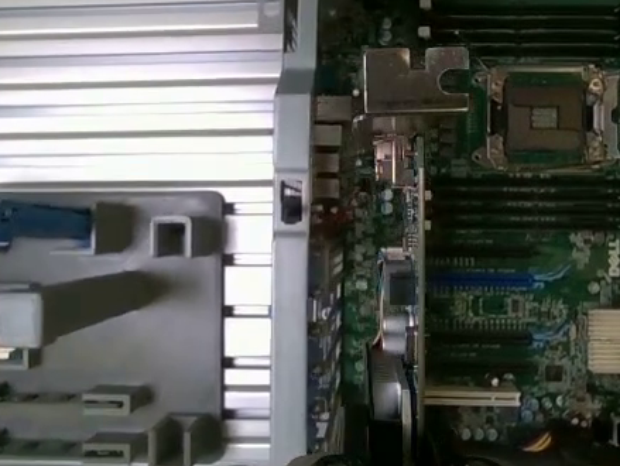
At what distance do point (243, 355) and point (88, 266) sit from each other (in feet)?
0.45

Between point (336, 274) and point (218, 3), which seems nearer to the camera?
point (336, 274)

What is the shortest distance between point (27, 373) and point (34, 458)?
0.205 ft

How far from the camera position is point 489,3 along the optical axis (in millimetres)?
387

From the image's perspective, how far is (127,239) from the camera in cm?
44.0

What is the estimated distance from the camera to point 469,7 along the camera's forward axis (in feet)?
1.27

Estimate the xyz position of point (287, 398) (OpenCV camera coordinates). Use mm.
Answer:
(-10, 75, 256)

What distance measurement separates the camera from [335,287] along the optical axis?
1.187 ft

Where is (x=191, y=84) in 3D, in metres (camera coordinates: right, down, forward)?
(-0.093, -0.117, 0.440)

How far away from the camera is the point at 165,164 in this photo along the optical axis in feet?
1.45

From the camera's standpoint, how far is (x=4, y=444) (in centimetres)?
44.3

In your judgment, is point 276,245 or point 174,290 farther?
point 174,290

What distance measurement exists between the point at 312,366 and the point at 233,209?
0.20 meters

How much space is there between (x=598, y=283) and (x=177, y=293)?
310 mm

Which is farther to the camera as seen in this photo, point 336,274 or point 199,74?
point 199,74

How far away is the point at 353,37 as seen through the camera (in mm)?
400

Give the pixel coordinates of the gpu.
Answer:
[403, 288]

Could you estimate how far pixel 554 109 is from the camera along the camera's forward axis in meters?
0.38
